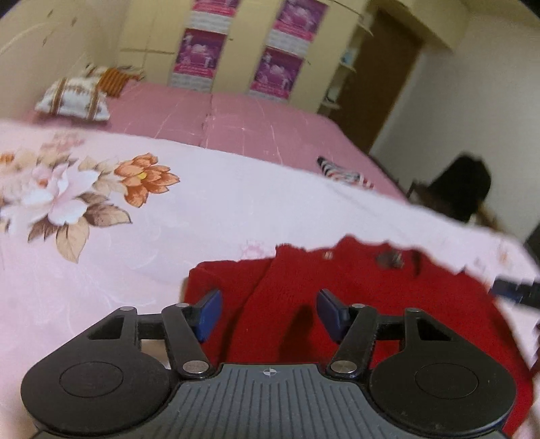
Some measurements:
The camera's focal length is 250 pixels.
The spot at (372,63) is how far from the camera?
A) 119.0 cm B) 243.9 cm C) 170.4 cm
B)
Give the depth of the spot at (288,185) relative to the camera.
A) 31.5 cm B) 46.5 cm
A)
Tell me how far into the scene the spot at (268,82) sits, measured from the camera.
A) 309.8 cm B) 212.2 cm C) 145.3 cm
B)
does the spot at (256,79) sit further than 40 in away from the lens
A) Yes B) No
A)
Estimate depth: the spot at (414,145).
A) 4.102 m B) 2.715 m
B)
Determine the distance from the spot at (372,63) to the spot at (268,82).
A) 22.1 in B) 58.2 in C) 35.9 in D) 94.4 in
B)
